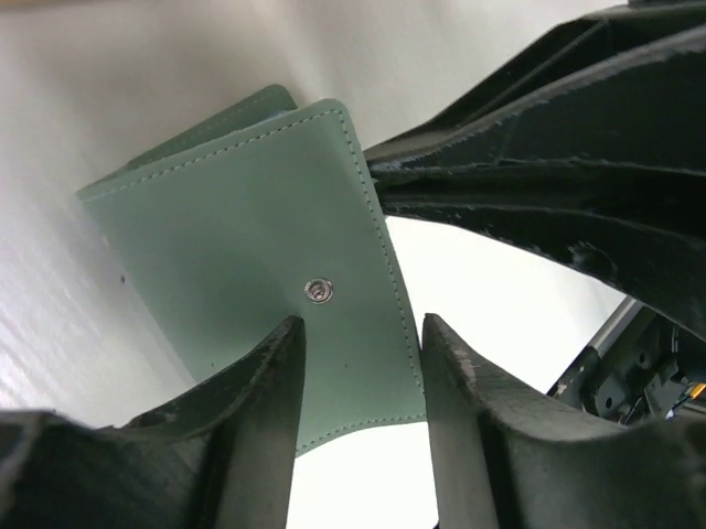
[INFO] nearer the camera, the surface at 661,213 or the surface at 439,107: surface at 661,213
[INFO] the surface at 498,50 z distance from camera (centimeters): 22.2
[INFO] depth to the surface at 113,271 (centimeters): 14.9
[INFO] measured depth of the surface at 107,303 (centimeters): 14.9
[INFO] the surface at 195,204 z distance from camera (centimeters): 13.6
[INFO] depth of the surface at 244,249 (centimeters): 14.1
